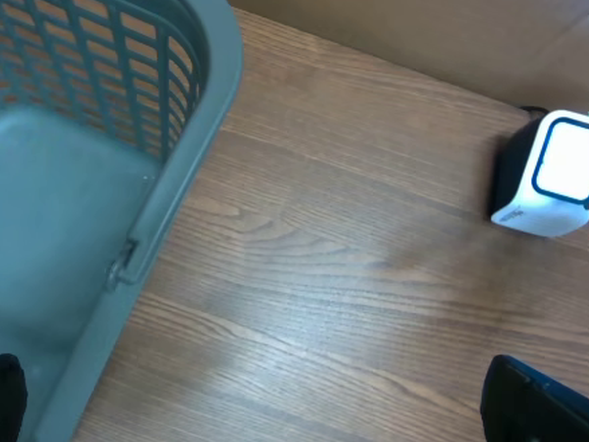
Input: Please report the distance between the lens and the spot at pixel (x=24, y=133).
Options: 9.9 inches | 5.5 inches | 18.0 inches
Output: 18.0 inches
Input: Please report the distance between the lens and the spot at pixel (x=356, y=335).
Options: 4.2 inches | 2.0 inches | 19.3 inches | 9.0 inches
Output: 19.3 inches
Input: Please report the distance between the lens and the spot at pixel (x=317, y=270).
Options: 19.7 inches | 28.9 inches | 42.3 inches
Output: 19.7 inches
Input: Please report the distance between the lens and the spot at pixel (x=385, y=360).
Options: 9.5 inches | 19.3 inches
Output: 19.3 inches
